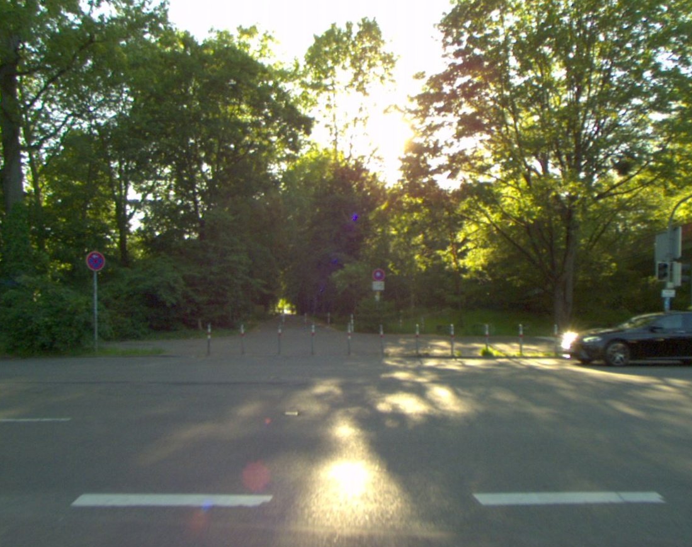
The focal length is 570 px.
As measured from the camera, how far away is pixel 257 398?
935cm

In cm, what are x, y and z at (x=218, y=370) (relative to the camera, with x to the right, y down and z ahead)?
(-319, 241, 1373)

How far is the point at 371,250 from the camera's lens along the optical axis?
40.7m

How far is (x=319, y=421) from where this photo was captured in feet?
26.4

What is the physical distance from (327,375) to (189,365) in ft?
14.3

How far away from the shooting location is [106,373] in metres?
12.9

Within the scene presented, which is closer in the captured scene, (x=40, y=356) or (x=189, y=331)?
(x=40, y=356)

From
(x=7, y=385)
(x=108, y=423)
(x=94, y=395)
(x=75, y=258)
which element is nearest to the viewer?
(x=108, y=423)

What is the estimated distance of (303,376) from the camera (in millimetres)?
12726

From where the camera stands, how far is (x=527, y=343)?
2212 cm

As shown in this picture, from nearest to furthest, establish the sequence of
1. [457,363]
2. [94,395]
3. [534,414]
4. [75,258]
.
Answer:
[534,414]
[94,395]
[457,363]
[75,258]

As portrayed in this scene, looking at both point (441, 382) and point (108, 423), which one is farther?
point (441, 382)

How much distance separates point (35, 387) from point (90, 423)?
3745mm

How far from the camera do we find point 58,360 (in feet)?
55.7

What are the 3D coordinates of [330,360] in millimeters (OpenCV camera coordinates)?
(-517, 2450, 15779)

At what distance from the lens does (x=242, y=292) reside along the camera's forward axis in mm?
29195

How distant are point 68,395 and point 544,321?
3181 centimetres

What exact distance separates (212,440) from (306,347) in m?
14.7

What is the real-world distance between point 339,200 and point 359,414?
3691 centimetres

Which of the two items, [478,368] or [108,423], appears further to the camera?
[478,368]

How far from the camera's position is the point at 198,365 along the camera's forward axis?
15.1 m

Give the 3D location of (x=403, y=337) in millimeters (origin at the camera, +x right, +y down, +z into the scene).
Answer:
(2365, 2815, 24659)

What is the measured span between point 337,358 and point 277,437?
9448 mm
